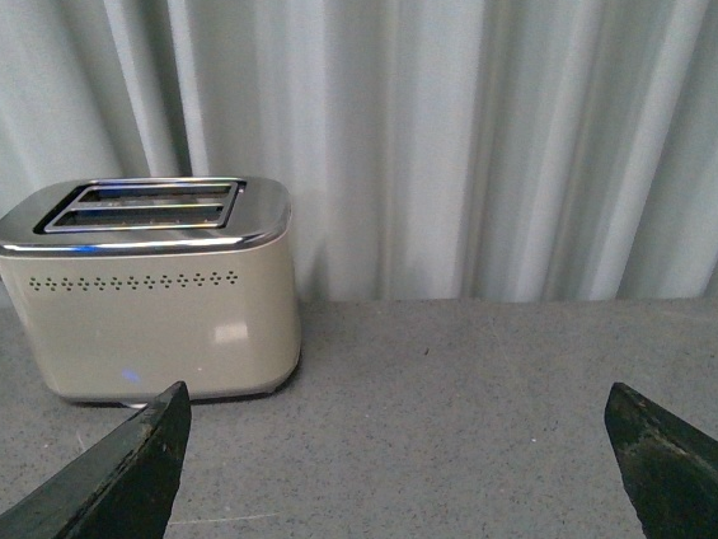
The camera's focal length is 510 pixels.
- Pixel (239, 237) and pixel (465, 162): which one is nearer to the camera?
= pixel (239, 237)
- What is the Euclidean distance between pixel (563, 399) and pixel (465, 162) in cm?
= 27.3
- What's the depth of pixel (544, 243) in this frame in cm?
= 63.1
